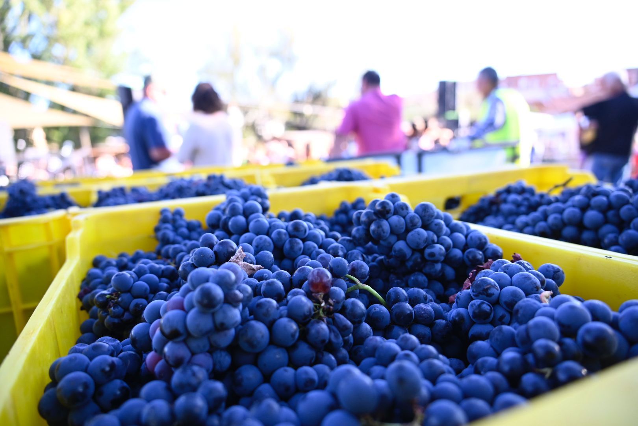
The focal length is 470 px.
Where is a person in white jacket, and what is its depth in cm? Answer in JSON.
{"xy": [208, 131], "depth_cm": 388.9}
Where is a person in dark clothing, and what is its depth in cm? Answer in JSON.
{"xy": [146, 130], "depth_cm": 402.9}
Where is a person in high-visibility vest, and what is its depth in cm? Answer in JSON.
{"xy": [502, 118], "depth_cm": 436.6}
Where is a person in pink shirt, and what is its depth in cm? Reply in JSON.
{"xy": [372, 121], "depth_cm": 442.9}
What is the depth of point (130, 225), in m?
2.20
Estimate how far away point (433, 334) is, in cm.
152.5
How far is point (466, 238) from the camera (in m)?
1.78
